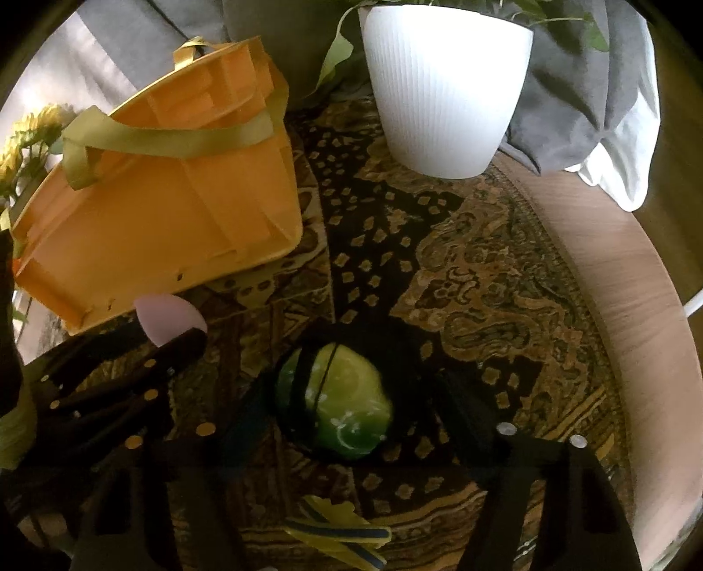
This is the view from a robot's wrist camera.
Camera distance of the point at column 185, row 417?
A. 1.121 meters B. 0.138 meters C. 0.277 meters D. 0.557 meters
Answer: B
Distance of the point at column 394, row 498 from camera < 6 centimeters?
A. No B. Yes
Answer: A
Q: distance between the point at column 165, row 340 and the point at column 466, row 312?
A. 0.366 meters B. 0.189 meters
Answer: B
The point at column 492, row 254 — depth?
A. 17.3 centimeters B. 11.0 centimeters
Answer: A
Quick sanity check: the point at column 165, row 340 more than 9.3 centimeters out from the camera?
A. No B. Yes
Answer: B
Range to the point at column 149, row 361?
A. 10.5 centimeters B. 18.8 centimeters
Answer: A
